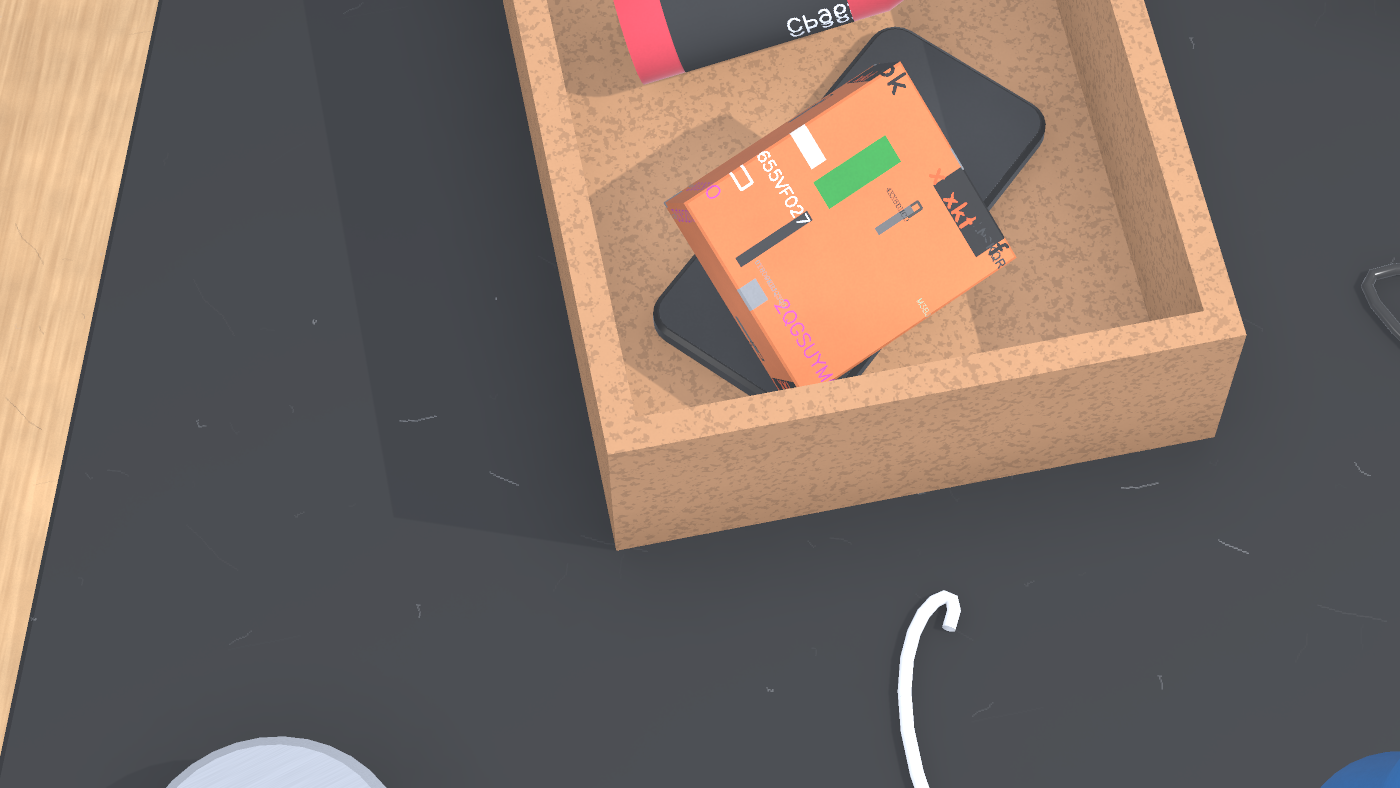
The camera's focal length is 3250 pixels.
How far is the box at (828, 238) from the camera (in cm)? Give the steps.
True size ~ 8.8 cm
Endpoints: (727, 305), (955, 156)
Apparent size = sqrt((955 - 727)**2 + (305 - 156)**2) = 272 px
Depth = focal length * true size / apparent size = 3250 * 8.8 / 272 = 105.1 cm
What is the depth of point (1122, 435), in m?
1.051
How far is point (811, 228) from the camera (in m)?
1.034
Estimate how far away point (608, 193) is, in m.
1.106
